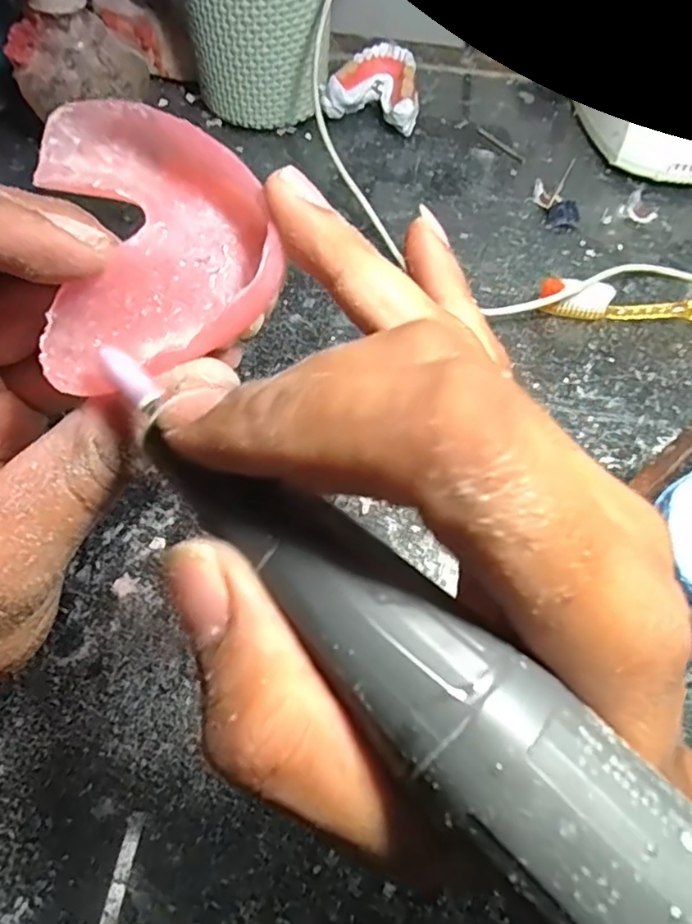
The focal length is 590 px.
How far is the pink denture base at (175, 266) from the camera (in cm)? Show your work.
Edges: (110, 100), (110, 394)
Actual size ≈ 6.5 cm
Size in pixels = 394 - 100 = 294 px
Distance = focal length * actual size / size in pixels = 590 * 6.5 / 294 = 13.0 cm
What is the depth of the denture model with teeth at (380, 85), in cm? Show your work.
Edges: (320, 90), (417, 91)
Actual size ≈ 6.7 cm
Size in pixels = sqrt((417 - 320)^2 + (91 - 90)^2) = 97 px
Distance = focal length * actual size / size in pixels = 590 * 6.7 / 97 = 40.8 cm
